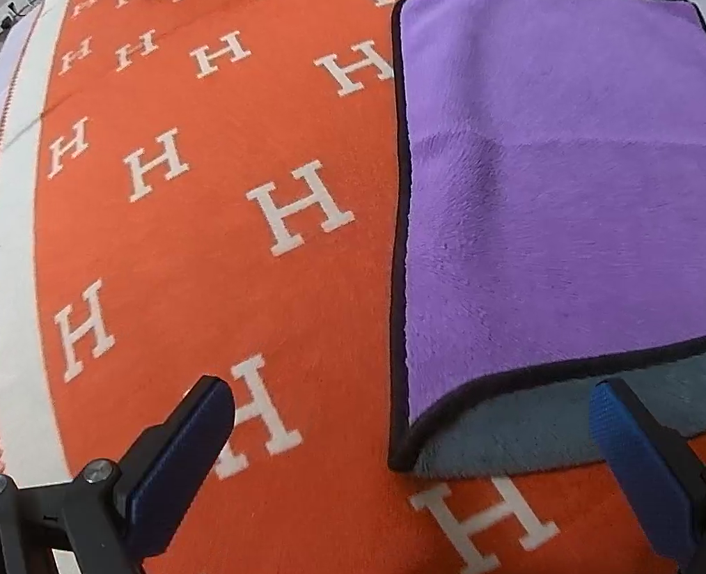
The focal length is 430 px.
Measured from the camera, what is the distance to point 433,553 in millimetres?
152

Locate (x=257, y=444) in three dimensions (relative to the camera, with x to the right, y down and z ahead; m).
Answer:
(-0.044, 0.070, 0.181)

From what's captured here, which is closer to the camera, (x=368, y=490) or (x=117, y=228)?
(x=368, y=490)

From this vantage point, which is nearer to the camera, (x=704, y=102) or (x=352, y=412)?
(x=352, y=412)

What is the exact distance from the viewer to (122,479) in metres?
0.07

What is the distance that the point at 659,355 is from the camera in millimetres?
147

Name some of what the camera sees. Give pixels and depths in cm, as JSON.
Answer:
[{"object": "purple towel", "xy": [591, 179], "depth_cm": 19.5}]

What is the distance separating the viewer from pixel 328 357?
7.52 inches

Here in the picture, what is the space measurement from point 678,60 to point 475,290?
25.7 cm

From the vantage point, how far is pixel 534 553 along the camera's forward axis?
0.469ft

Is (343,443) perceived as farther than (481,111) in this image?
No

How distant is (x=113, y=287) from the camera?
0.744 ft

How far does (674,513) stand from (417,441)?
0.10 metres

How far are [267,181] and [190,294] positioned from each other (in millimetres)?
75

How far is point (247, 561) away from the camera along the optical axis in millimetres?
162

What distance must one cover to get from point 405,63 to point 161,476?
0.844 ft

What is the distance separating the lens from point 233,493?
0.17 m

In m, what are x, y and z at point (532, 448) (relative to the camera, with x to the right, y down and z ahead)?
(0.068, 0.064, 0.147)
